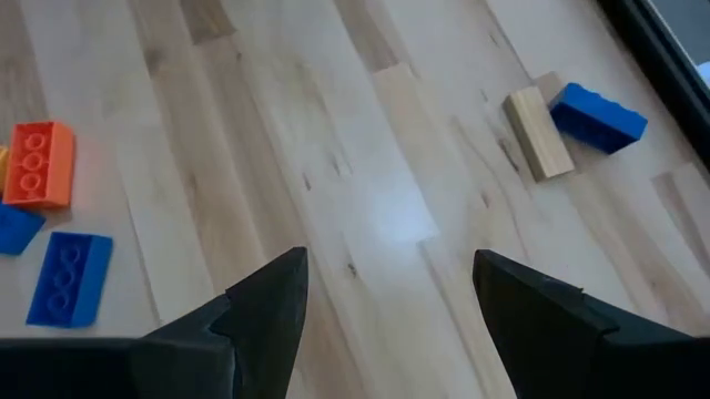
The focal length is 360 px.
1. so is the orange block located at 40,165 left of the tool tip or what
yes
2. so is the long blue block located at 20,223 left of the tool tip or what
yes
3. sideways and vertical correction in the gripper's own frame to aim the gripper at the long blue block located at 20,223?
Shift 26 cm to the left and 5 cm down.
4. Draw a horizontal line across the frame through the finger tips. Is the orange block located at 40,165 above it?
Yes.
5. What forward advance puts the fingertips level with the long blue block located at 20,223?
Around 14 cm to go.
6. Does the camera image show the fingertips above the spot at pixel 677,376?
Yes.
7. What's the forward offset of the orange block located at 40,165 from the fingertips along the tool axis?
About 16 cm, forward only.
